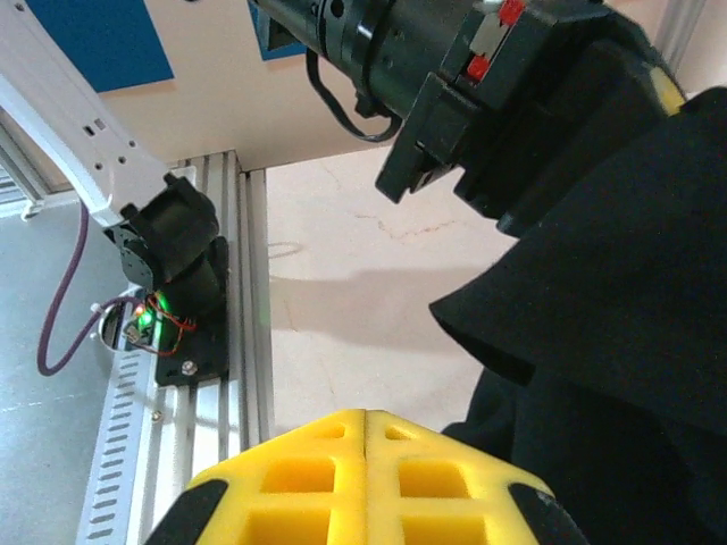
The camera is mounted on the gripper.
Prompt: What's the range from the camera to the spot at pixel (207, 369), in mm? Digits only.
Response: 424

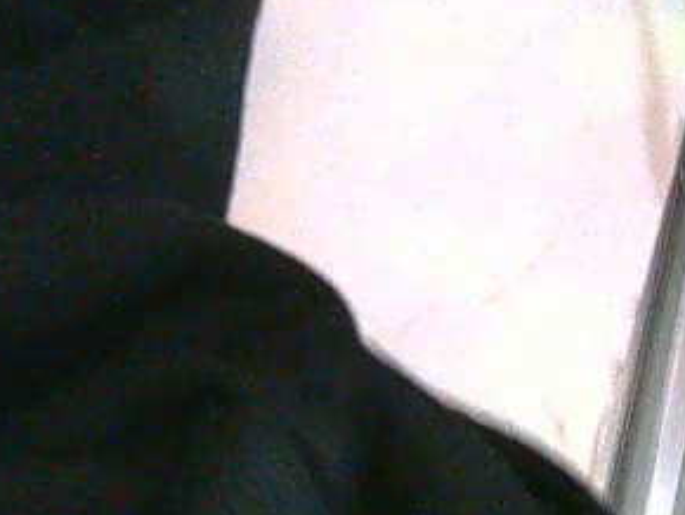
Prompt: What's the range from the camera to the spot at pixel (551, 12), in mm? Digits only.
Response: 298

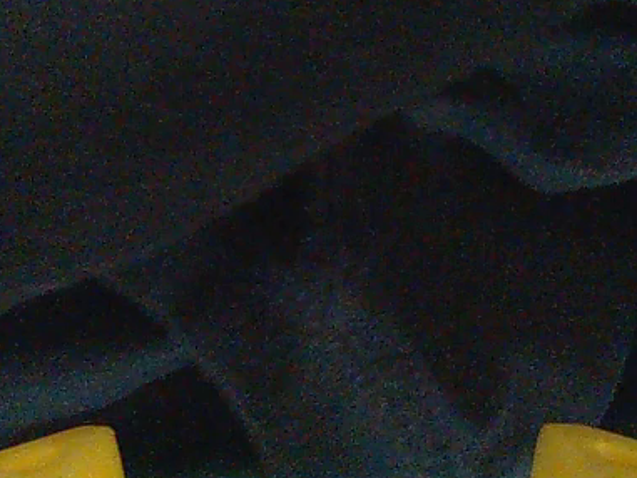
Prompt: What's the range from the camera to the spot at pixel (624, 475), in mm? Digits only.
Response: 74

